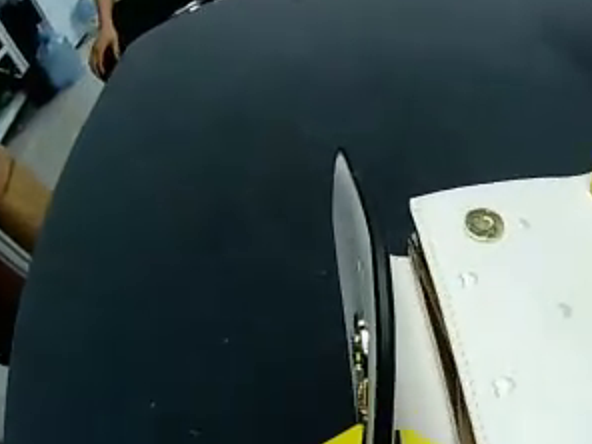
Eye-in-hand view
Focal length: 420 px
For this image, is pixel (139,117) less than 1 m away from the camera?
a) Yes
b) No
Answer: a)
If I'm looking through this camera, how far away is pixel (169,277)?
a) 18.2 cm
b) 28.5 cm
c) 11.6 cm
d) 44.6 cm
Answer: b)
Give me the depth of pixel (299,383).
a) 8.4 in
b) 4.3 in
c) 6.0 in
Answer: a)
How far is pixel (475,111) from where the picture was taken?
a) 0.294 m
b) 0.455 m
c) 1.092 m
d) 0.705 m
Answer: a)
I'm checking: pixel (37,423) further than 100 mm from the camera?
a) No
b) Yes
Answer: b)
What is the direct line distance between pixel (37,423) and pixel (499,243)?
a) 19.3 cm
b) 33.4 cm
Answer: b)
